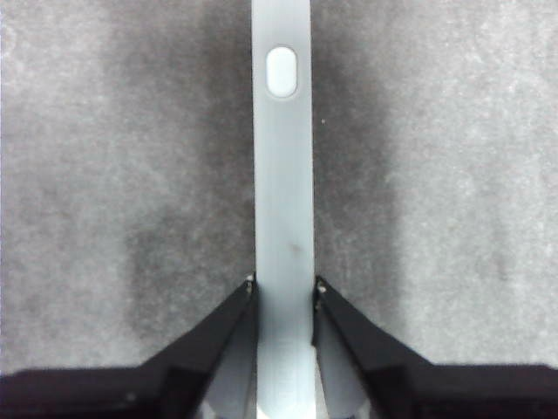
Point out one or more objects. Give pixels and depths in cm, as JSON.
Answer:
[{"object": "grey handle", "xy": [283, 175], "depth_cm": 11.8}]

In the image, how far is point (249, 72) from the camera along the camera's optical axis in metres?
0.14

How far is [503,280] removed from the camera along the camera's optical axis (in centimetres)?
15.0

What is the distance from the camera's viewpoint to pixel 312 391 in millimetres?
118

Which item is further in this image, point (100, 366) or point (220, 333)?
point (100, 366)

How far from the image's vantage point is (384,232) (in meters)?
0.14

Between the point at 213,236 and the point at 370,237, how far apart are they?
0.06 meters

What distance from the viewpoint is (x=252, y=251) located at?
13.7 centimetres

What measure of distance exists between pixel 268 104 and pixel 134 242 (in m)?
0.06

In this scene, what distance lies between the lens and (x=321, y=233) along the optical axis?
14.1 centimetres

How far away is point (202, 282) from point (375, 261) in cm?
6.1

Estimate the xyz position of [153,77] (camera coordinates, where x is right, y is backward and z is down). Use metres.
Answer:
(-0.046, -0.138, -0.046)

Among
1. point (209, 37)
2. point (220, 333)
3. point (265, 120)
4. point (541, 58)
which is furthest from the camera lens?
point (541, 58)

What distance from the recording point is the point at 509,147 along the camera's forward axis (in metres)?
0.16

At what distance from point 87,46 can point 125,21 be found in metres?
0.02

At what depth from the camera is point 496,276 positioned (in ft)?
0.49

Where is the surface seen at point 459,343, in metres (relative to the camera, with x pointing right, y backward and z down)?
(0.063, -0.145, 0.048)

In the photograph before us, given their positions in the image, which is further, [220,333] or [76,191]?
[76,191]
